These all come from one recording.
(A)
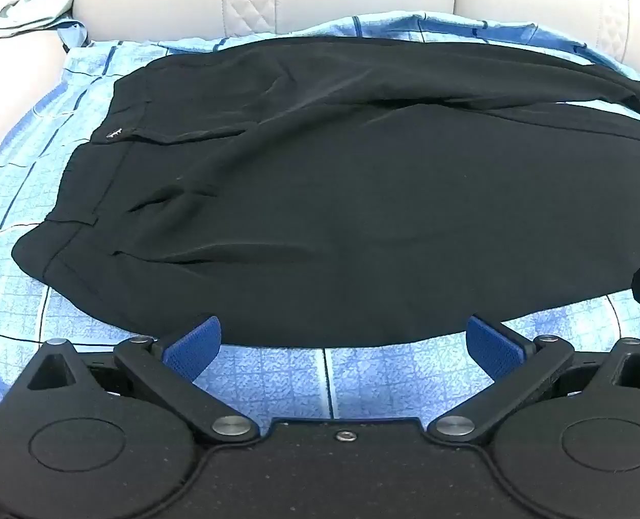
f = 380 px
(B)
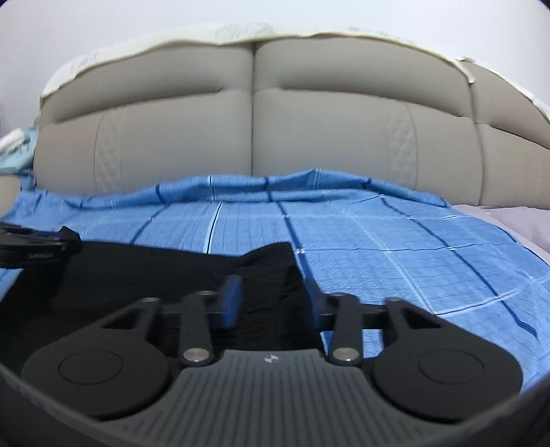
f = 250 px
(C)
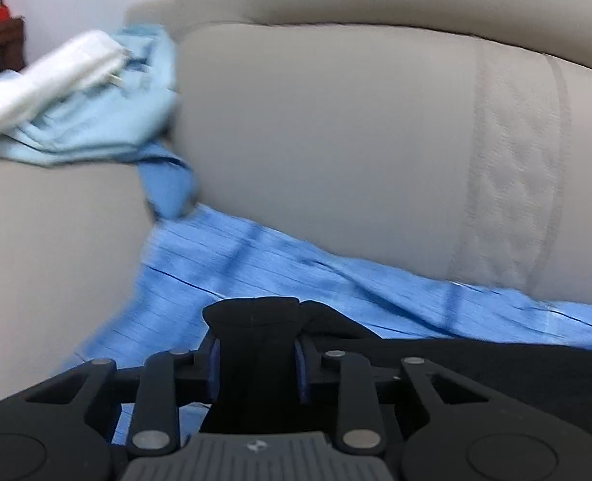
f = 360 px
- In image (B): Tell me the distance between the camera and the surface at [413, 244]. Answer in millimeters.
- 292 mm
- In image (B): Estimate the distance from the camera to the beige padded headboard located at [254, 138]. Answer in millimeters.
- 538 mm
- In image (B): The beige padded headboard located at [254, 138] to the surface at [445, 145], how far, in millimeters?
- 479 mm
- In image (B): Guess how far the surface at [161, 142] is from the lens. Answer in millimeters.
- 500 mm
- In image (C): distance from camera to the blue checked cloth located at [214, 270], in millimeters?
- 315 mm
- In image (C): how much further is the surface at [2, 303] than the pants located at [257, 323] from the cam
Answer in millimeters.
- 57 mm
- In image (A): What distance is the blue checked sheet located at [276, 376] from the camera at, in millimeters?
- 213 mm
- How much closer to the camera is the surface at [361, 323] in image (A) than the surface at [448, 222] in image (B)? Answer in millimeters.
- 147 mm
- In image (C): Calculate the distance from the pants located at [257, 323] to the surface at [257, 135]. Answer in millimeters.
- 237 mm
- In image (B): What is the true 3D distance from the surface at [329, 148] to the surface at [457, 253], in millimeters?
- 336 mm
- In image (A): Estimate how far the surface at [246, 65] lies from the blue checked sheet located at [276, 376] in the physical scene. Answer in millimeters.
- 329 mm
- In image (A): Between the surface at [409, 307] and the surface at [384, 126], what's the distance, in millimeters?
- 163 mm
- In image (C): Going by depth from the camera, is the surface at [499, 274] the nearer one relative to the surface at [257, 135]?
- Yes
